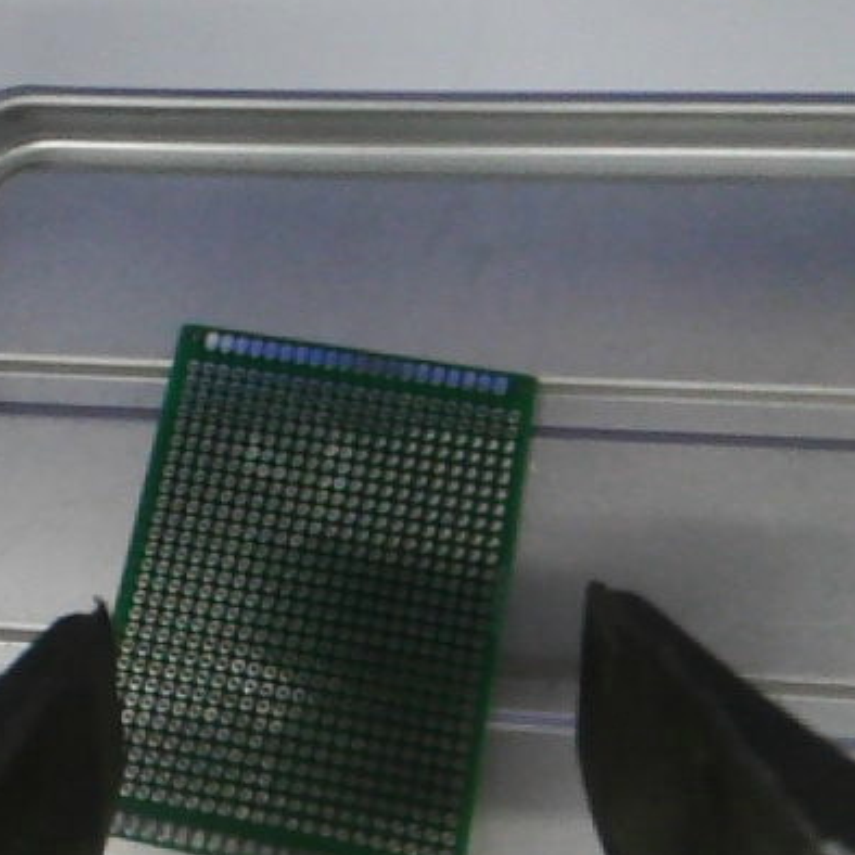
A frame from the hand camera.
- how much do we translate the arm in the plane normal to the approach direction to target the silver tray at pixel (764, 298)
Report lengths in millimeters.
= right 68 / up 23
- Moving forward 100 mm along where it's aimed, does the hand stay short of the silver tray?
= no
